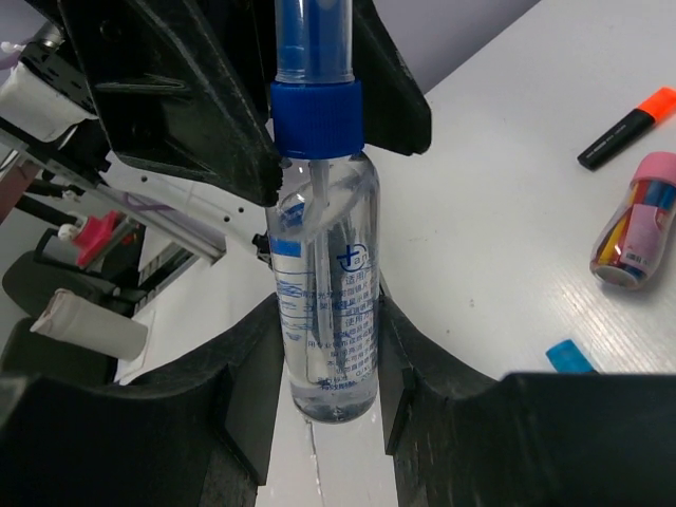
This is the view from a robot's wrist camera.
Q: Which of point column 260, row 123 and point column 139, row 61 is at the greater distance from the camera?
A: point column 139, row 61
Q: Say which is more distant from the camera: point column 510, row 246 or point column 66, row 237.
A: point column 66, row 237
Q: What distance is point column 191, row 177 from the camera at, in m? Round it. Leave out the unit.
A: 0.12
